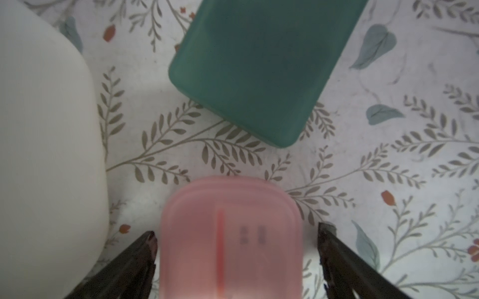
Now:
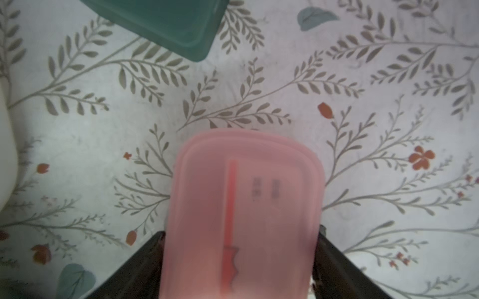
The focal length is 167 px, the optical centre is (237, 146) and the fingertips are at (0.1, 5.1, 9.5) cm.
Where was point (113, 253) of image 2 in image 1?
out of view
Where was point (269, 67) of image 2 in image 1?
[338, 155]
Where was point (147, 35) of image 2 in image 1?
[233, 122]
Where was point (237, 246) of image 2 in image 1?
out of view
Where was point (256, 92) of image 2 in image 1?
[325, 176]
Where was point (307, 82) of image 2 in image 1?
[373, 170]
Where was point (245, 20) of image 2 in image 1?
[319, 112]
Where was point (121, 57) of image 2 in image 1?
[205, 136]
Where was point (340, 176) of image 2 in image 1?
[400, 260]
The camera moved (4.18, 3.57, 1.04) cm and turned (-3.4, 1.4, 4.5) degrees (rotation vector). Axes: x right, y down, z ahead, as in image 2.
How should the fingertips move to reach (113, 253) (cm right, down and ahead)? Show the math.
In image 1: out of view, so can't triangulate
Estimated depth ≈ 9.8 cm
Right of the camera ≈ -7.3 cm
Down from the camera ≈ 5.9 cm
Offset = (right, down, depth) - fingertips = (-7.3, 5.9, 9.8) - (0.1, 5.1, 9.5) = (-7.4, 0.8, 0.3) cm
Between the fingers? no
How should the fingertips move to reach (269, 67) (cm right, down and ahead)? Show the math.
In image 1: (338, 155)
Lens distortion: small, but non-square pixels can throw off triangulation
Estimated depth ≈ 9.5 cm
Right of the camera ≈ 1.8 cm
Down from the camera ≈ -4.2 cm
Offset = (right, down, depth) - fingertips = (1.8, -4.2, 9.5) - (0.1, 5.1, 9.5) = (1.7, -9.3, 0.0) cm
Between the fingers? no
